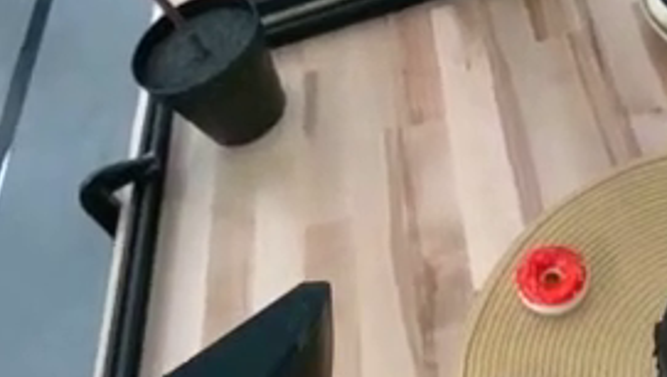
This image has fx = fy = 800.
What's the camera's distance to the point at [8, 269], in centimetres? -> It's roughly 211.3 cm from the lens.
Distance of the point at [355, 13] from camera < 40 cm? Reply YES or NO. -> NO.
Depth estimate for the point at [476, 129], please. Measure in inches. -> Roughly 25.8 in.
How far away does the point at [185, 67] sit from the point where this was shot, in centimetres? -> 71.0 cm or so.
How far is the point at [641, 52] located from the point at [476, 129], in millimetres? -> I'd say 151 mm.
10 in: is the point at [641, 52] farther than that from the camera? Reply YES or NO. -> YES.
